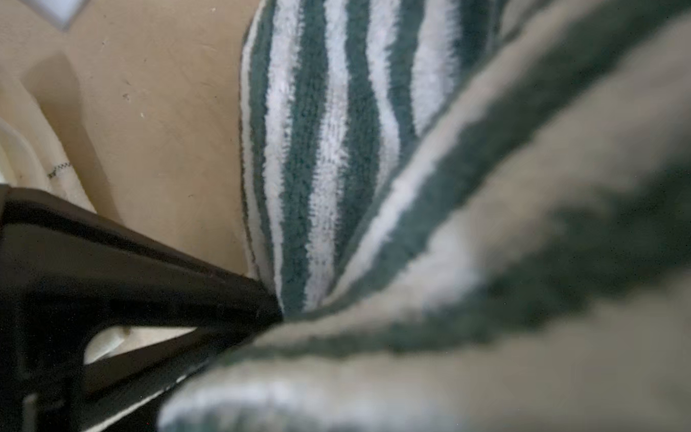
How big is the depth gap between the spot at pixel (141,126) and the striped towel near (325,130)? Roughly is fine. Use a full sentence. The additional distance from the camera to the spot at pixel (141,126), beyond the striped towel near (325,130), is 6 centimeters.
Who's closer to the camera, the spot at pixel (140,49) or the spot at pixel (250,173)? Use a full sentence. Checking the spot at pixel (140,49) against the spot at pixel (250,173), the one with less depth is the spot at pixel (250,173).
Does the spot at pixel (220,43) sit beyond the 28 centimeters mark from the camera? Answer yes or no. no
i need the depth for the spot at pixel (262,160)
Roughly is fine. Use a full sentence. Looking through the camera, the spot at pixel (262,160) is about 9 centimeters away.
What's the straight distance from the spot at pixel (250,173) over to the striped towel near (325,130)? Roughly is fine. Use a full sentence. As the crow flies, the spot at pixel (250,173) to the striped towel near (325,130) is 3 centimeters.
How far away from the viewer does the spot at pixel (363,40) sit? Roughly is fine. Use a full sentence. As far as I can tell, the spot at pixel (363,40) is 8 centimeters from the camera.
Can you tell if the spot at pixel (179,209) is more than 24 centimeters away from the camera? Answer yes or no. no
